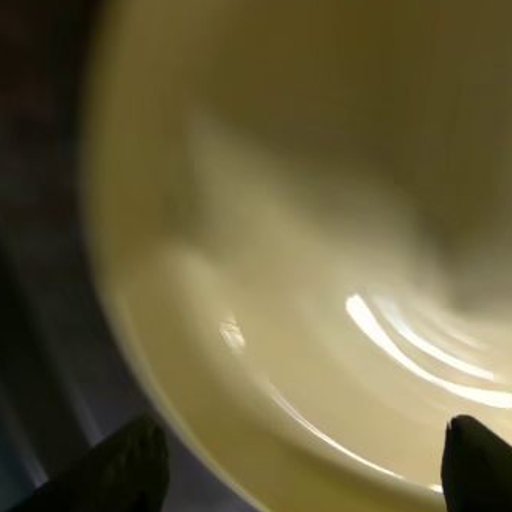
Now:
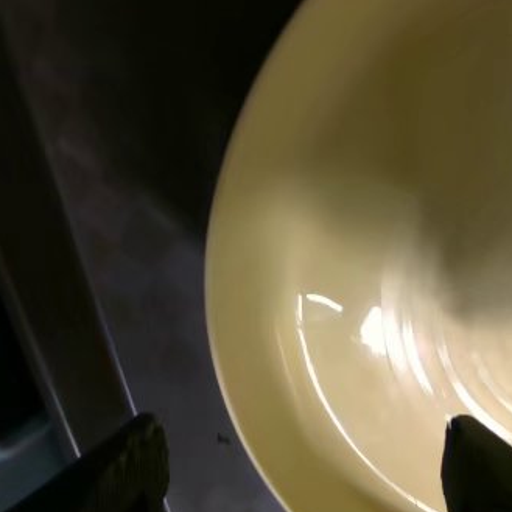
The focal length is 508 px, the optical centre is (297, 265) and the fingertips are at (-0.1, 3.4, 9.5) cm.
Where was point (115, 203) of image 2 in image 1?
[26, 171]
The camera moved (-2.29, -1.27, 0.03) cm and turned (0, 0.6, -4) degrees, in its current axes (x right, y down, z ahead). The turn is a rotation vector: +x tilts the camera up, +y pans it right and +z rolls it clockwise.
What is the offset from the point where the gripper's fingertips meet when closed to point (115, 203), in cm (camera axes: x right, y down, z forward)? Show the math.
In image 1: (26, 171)
Lens distortion: small
Corrected for the turn = (26, 171) rotated by (0, -0.6, 4) degrees = (26, 152)
Disparity in x = 26 - 115 = -89 px
Pixels from centre = 26 - 297 = -271 px
Depth = (focal length · move right - pixels from centre · move ahead) / disparity = (508 · (-2.29) - (-271) · 0.03) / (-89) = (-1163.32 - (-8.13)) / (-89) = -1155.19 / (-89) = 13.0 cm
Right of the camera = (x - centre x) · depth / focal length = (115 - 297) · 13.0 / 508 = -4.7 cm
Down from the camera = (y - centre y) · depth / focal length = (203 - 265) · 13.0 / 508 = -1.6 cm
From the fingertips = (right, down, depth) - fingertips = (-4.7, -1.6, 13.0) - (-0.1, 3.4, 9.5) = (-4.6, -5.0, 3.5) cm
Would closing now pinch that exact spot? no
